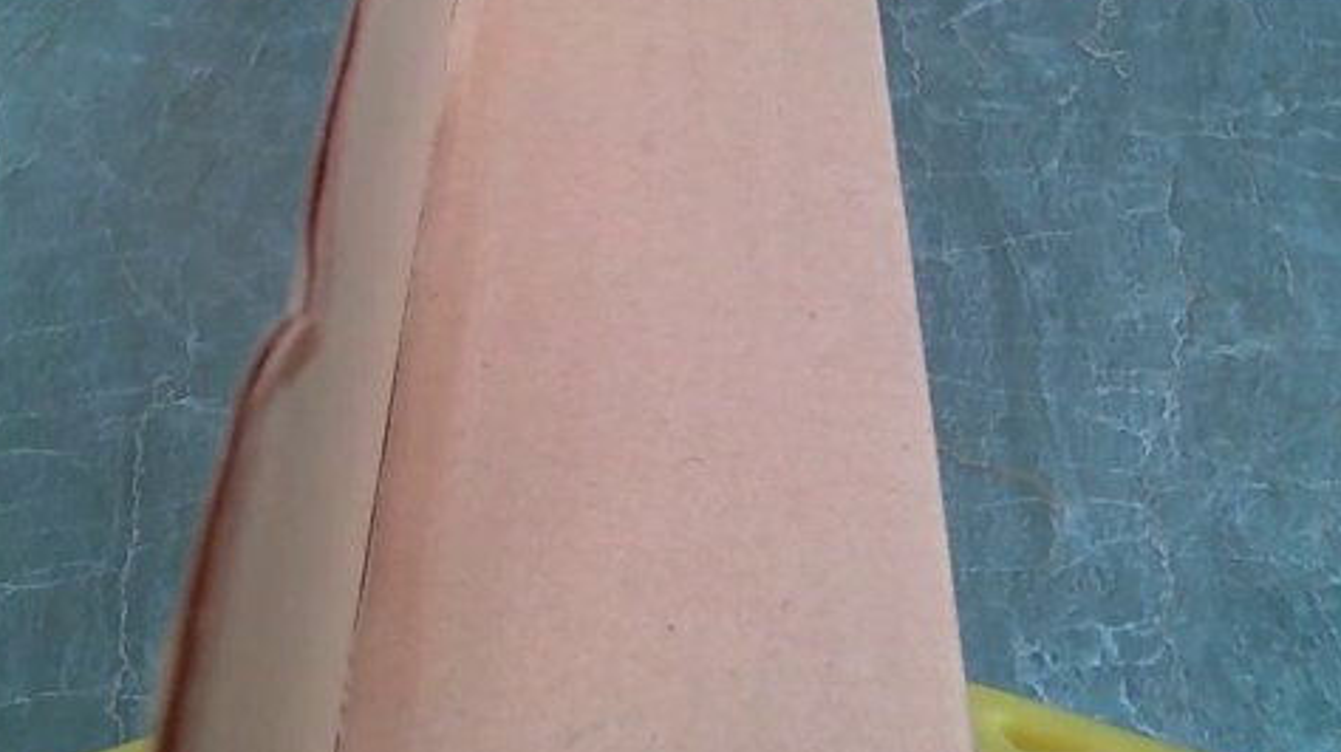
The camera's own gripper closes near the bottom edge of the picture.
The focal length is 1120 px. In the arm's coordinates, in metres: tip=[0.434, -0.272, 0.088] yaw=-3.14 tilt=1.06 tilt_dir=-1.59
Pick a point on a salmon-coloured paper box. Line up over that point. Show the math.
Salmon-coloured paper box: at (626, 730)
Spot straight below the gripper: (642, 733)
Gap right in the image ≈ -0.001 m
Gap up in the image ≈ -0.007 m
Image right, in the arm's axes = (cos(yaw), sin(yaw)) = (cos(-3.14), sin(-3.14)) = (-1.000, -0.002)
Image up, in the arm's axes = (-sin(yaw), cos(yaw)) = (0.002, -1.000)
Move = gap right * image right + gap up * image up = -0.001 * (-1.000, -0.002) + (-0.007) * (0.002, -1.000) = (0.001, 0.007) m
Goal = tip + move = (0.434, -0.272) + (0.001, 0.007) = (0.435, -0.265) m
Distance to move = sqrt(0.001^2 + 0.007^2) = 0.007 m
Lined up before the move (within 0.02 m)? 0.007 < 0.02, so yes
